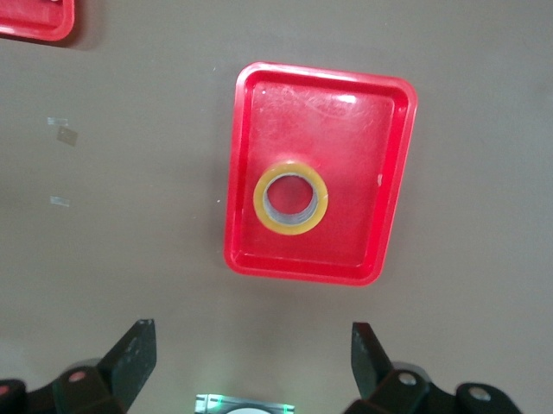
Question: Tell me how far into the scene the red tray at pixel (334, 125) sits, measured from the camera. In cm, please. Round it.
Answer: About 52 cm from the camera.

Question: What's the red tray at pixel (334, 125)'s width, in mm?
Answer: 264 mm or so.

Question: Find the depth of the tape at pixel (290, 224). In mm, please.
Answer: Roughly 515 mm from the viewpoint.

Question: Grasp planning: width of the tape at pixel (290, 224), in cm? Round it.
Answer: 11 cm or so.

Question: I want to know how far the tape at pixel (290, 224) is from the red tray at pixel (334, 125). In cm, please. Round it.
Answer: It's about 17 cm.

